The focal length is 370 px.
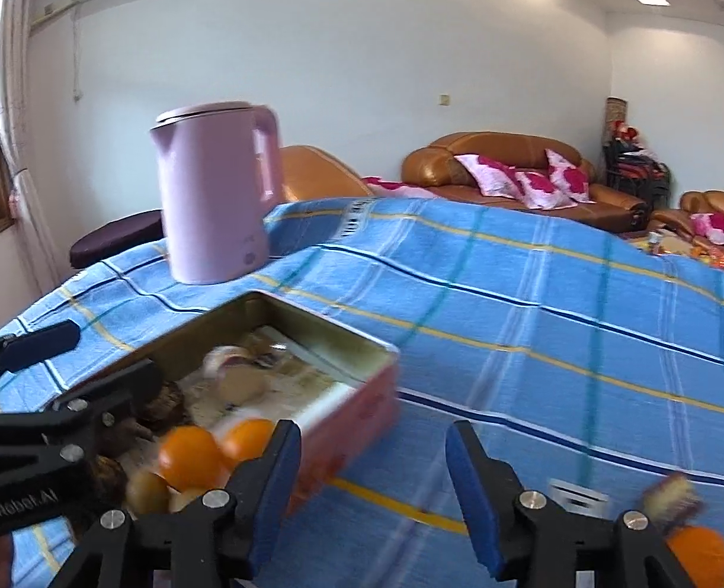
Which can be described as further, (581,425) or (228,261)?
(228,261)

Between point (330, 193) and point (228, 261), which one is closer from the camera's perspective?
point (228, 261)

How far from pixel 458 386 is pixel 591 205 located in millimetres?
2906

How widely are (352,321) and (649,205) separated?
3.83 metres

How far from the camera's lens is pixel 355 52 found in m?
2.07

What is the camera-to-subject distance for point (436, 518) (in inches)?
5.91

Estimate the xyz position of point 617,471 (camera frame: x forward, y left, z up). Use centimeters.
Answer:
(15.6, -15.2, -10.0)

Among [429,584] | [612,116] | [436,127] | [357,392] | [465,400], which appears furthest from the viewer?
[612,116]

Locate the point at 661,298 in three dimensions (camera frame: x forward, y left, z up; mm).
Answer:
(279, -304, 6)

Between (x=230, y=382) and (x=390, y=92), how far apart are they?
255.8 cm

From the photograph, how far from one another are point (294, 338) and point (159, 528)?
0.22 metres

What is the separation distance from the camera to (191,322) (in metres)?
0.25

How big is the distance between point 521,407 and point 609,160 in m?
4.06

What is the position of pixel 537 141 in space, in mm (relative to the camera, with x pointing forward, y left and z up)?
(2668, -1472, 1349)

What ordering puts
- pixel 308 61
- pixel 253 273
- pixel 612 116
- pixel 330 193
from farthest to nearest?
1. pixel 612 116
2. pixel 308 61
3. pixel 330 193
4. pixel 253 273

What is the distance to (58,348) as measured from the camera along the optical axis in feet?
0.51

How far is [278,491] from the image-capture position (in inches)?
3.25

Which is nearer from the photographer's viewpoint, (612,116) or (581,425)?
(581,425)

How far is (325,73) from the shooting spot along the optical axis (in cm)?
206.1

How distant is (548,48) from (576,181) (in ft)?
4.78

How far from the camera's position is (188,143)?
13.57 inches

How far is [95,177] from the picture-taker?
1.66 metres

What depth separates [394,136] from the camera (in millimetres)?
2440
